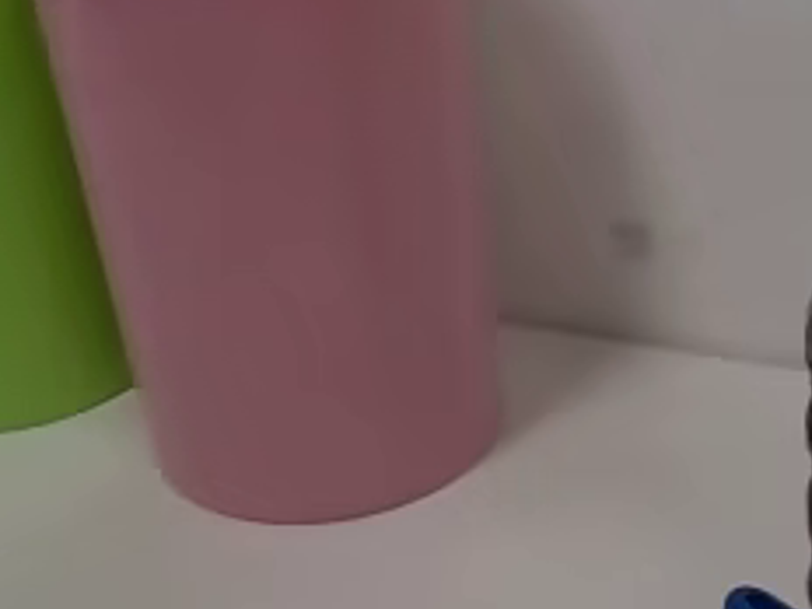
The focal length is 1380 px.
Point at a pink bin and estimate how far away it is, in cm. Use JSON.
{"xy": [271, 131], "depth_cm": 44.8}
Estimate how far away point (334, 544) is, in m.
0.51
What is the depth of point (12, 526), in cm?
55.5
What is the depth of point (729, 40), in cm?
52.0
